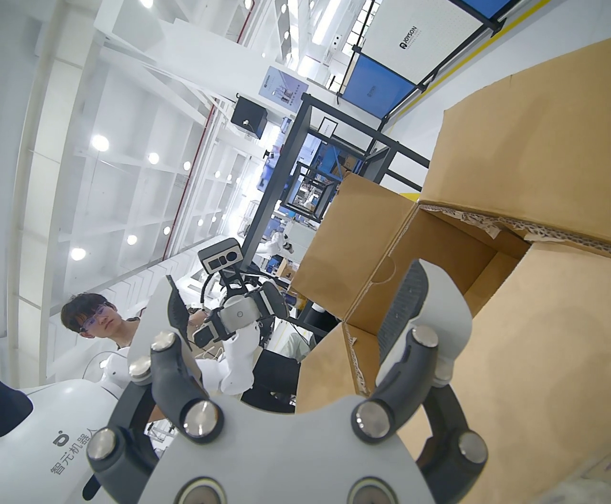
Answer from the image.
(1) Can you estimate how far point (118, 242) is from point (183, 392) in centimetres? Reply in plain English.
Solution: In the real scene, point (183, 392) and point (118, 242) are separated by 550.9 centimeters, point to point.
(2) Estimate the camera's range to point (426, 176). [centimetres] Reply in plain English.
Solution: Along the camera's viewing axis, point (426, 176) is 31.8 centimeters out.
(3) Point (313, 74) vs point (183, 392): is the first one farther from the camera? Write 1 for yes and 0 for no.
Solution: 1
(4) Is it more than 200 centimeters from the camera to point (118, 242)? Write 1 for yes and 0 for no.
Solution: 1
